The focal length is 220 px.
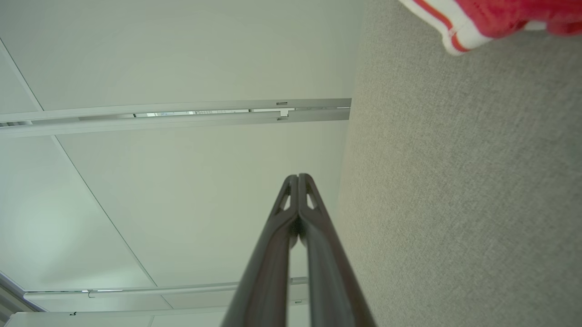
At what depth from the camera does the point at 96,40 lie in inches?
20.98

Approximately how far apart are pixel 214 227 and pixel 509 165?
91.5cm

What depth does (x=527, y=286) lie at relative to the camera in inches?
4.34

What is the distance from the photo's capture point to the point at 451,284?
0.543 feet

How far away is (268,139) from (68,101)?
1.892 feet

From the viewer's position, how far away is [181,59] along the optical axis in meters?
0.574

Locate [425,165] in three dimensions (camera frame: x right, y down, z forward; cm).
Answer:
(11.4, 0.1, 18.6)

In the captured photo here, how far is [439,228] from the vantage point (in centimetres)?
17.5

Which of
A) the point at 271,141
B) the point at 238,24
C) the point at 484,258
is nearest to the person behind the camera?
the point at 484,258

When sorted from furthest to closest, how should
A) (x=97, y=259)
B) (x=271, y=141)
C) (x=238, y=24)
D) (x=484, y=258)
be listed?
(x=97, y=259) → (x=271, y=141) → (x=238, y=24) → (x=484, y=258)

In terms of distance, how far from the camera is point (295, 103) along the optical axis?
0.661 m

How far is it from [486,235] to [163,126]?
74.3 centimetres

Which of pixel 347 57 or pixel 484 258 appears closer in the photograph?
pixel 484 258

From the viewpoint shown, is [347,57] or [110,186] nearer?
[347,57]

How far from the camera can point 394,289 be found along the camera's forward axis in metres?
0.255

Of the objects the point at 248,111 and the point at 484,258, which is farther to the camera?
the point at 248,111

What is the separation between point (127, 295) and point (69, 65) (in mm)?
1089

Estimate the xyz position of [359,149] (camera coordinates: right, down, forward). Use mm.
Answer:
(104, -22, 330)

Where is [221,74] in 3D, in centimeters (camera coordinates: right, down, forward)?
(-18.4, -24.3, 60.1)

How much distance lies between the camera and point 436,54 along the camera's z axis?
0.166m

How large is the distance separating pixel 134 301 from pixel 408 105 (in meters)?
1.496

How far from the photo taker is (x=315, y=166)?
2.551 feet

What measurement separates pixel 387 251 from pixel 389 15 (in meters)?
0.265
